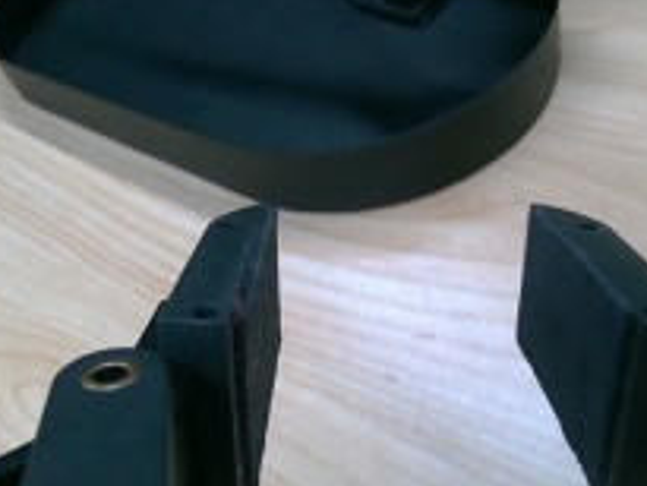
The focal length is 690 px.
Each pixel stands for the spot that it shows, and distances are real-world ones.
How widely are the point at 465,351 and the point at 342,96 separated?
0.126m

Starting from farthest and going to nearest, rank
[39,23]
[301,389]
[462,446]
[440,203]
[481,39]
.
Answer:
[39,23], [481,39], [440,203], [301,389], [462,446]

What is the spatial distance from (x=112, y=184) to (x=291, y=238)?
8.9cm

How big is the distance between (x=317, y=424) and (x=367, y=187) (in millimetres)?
77

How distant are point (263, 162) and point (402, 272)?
0.058 meters

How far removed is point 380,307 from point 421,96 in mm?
96

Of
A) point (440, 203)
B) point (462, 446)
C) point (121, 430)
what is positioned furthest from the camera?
point (440, 203)

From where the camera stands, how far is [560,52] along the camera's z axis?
245mm

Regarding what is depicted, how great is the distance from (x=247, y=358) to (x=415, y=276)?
0.137m

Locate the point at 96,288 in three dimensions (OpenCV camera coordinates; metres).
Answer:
(-0.079, 0.016, 0.243)

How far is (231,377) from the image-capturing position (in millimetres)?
76

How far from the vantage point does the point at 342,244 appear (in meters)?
0.226

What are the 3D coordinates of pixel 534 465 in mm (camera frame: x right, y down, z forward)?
(52, 54, 165)

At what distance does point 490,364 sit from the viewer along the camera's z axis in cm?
18.5

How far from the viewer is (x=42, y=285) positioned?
0.251 meters

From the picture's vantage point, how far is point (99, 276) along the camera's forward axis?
246mm

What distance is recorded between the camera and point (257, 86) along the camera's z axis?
0.292m

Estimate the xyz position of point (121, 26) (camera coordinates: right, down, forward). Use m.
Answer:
(-0.104, -0.112, 0.357)

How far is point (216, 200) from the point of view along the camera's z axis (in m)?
0.255

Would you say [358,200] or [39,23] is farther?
[39,23]

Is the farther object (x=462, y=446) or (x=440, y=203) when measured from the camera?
(x=440, y=203)

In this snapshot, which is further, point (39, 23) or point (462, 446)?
point (39, 23)

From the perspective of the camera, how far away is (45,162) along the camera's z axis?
0.299 m
